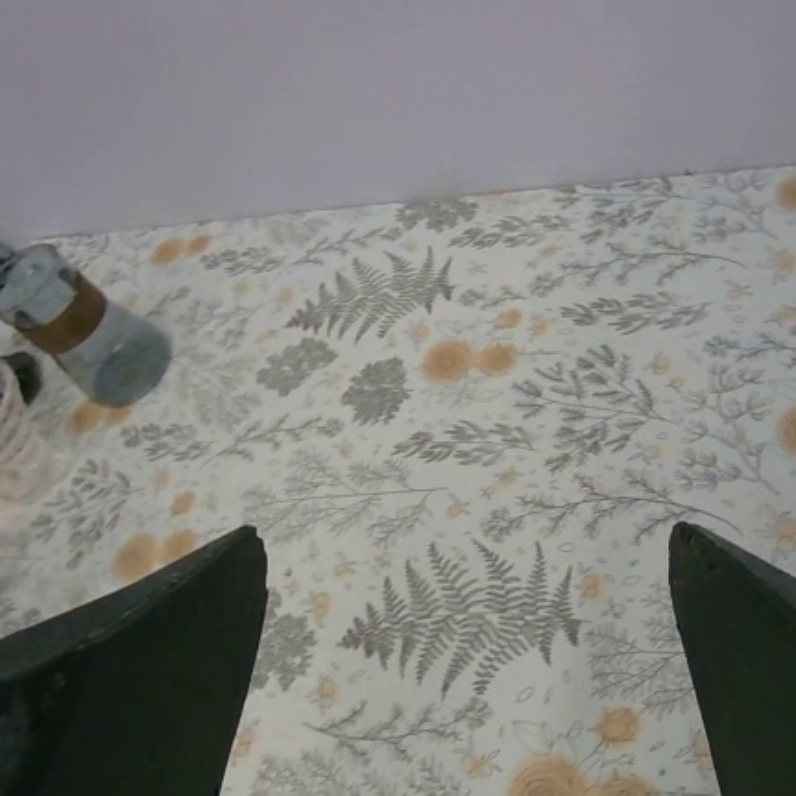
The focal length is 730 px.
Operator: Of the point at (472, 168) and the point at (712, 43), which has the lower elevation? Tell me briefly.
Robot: The one that's lower is the point at (472, 168).
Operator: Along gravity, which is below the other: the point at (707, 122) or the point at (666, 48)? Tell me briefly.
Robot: Of the point at (707, 122) and the point at (666, 48), the point at (707, 122) is lower.
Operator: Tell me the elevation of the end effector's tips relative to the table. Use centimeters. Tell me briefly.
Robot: To bring its tips level with the table, the hand must descend 28.6 centimetres.
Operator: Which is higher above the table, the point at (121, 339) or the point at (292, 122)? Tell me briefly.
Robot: The one that's higher is the point at (292, 122).
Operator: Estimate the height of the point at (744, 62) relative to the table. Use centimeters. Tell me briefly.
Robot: Measured up from the table, the point at (744, 62) is at 8.6 centimetres.
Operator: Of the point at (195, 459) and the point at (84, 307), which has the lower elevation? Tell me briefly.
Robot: Of the point at (195, 459) and the point at (84, 307), the point at (195, 459) is lower.
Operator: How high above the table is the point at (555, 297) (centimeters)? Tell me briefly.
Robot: The point at (555, 297) is 0.0 centimetres above the table.
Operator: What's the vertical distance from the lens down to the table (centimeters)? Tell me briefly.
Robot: The camera is 41.7 centimetres above the table.
